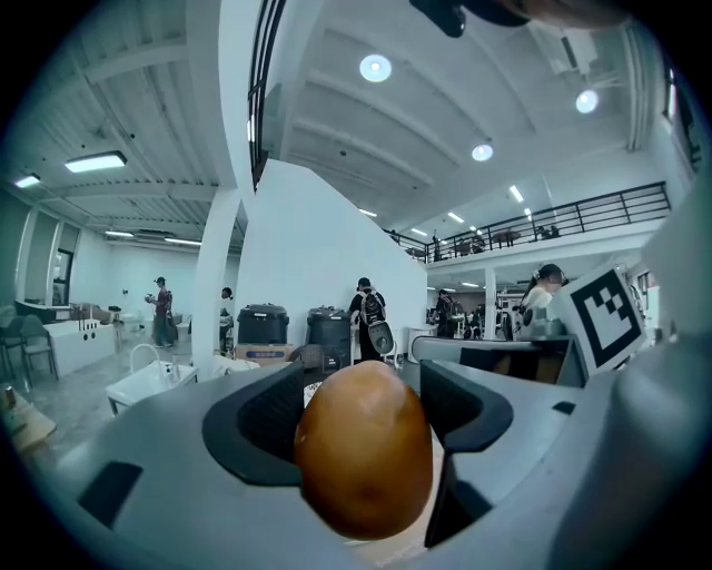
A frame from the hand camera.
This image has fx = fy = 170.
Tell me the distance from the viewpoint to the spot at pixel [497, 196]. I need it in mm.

4911

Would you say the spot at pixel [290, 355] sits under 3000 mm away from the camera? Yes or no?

yes

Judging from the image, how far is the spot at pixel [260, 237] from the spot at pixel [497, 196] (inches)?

305.3

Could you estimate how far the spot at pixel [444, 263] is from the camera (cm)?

530.1

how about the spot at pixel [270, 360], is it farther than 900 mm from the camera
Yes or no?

yes

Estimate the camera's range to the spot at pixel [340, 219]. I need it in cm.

292.2

